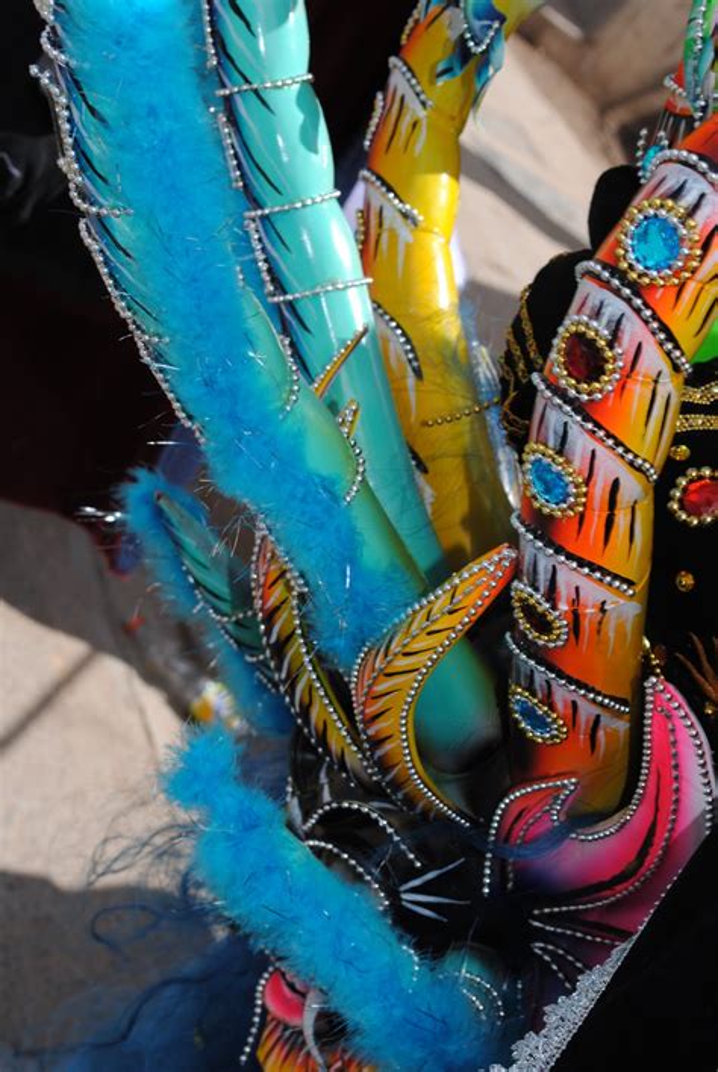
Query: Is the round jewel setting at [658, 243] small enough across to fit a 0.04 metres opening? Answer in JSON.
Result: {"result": true}
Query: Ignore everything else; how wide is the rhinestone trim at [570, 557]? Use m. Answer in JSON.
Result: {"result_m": 0.004}
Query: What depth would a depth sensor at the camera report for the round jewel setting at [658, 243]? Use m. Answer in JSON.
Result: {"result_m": 0.561}
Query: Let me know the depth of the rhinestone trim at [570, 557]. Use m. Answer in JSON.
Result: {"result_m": 0.602}
